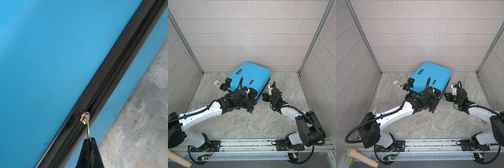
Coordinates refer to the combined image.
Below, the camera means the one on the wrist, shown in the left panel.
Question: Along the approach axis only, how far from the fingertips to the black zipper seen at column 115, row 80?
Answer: 33mm

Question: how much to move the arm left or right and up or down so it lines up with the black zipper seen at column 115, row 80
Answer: right: 31mm, up: 50mm

